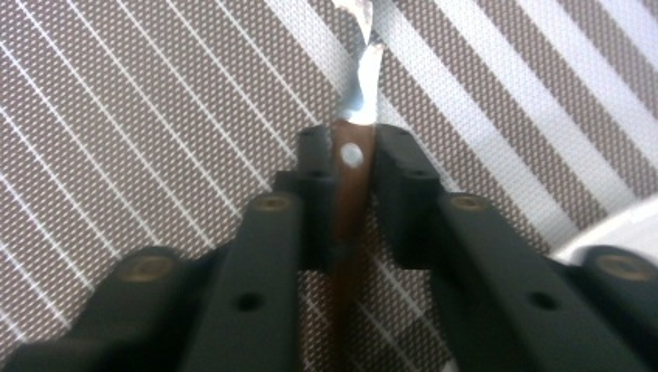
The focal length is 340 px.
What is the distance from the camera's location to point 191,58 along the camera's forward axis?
0.112 meters

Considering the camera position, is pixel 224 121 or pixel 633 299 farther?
pixel 224 121

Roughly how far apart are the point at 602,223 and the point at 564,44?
64 millimetres

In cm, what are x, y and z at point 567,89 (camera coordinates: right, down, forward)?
(8.2, -3.4, 11.6)

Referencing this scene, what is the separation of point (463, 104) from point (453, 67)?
1.3cm

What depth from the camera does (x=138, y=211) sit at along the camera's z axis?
0.109m

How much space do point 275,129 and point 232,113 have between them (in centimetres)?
1.5

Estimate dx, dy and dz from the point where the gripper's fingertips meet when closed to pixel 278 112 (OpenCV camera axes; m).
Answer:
(-0.022, -0.020, 0.005)

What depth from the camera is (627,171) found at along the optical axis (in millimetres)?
115

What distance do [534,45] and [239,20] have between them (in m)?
0.102

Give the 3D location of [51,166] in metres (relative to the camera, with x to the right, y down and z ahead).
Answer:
(-0.090, -0.006, 0.108)

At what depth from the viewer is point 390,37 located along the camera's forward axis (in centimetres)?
11.5

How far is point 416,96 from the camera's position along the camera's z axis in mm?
114

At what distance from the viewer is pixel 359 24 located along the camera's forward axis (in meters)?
0.115

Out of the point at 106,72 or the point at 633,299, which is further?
the point at 106,72

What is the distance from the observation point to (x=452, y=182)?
0.371ft

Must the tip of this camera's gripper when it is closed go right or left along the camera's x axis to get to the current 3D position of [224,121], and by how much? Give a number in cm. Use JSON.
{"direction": "left", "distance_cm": 4.0}

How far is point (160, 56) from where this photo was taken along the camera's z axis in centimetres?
11.2

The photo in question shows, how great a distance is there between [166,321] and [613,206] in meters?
0.138

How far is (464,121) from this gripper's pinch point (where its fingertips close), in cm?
4.5

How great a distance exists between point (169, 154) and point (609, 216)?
0.150m

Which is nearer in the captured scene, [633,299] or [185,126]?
[633,299]

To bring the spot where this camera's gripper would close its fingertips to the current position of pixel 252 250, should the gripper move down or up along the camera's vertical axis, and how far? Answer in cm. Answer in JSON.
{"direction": "down", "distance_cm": 1.7}

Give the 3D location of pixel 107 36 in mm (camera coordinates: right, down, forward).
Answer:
(-74, -50, 112)

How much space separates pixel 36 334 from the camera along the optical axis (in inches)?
4.14
